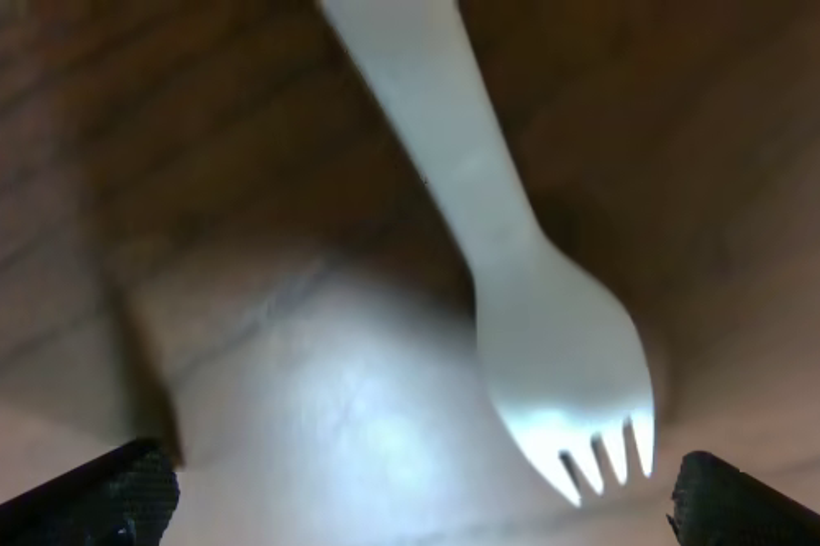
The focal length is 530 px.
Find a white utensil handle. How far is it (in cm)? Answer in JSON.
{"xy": [404, 38], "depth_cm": 7.7}
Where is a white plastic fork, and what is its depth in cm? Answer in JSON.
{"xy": [561, 350], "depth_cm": 9.8}
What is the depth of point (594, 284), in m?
0.09
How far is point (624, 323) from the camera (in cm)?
9.7
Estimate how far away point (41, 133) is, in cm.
7.8
